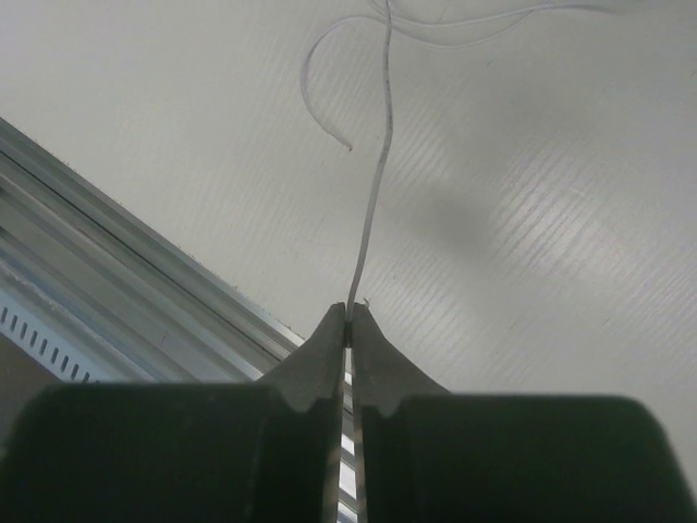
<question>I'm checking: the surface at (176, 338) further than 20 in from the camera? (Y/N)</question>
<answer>N</answer>
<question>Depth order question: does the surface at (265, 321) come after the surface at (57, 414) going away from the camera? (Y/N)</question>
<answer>Y</answer>
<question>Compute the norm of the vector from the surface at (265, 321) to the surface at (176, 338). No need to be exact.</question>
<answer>Estimated: 3 in.</answer>
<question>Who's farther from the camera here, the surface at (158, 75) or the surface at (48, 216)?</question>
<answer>The surface at (48, 216), it's more distant.</answer>
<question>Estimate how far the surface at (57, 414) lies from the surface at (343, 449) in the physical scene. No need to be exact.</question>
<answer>Approximately 2 in.</answer>
